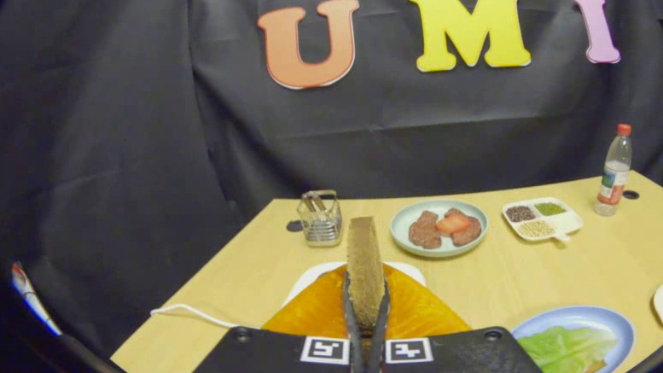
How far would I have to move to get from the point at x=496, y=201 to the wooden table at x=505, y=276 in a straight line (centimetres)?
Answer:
30.4 cm
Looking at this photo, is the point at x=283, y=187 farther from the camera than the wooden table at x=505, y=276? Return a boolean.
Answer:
true
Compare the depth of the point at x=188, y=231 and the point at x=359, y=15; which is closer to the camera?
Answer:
the point at x=359, y=15
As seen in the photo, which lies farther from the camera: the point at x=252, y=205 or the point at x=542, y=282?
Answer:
the point at x=252, y=205
